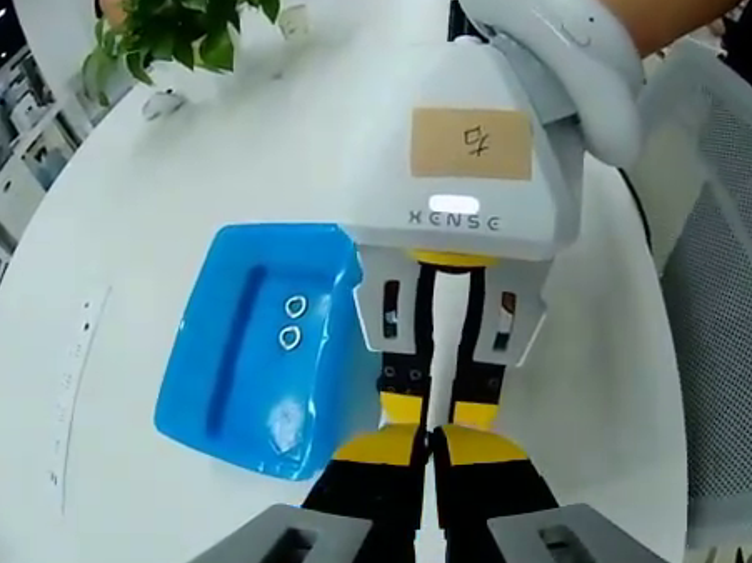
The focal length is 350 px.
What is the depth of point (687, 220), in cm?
28.2
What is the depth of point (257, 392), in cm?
22.4
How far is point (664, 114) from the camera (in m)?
0.290
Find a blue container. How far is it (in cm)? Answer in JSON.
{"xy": [265, 407], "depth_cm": 21.8}
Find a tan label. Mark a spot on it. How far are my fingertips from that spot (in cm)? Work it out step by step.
Where the fingertips would meet: pixel (437, 431), depth: about 11.6 cm
Tan label: pixel (481, 144), depth: about 7.1 cm
Ahead = object depth - fingertip depth = 7.1 - 11.6 = -4.5 cm
Right of the fingertips: about 0.8 cm
Down from the fingertips: about -8.4 cm
Total distance = sqrt(ahead^2 + right^2 + down^2) = sqrt((-4.5)^2 + 0.8^2 + (-8.4)^2) = 9.6 cm
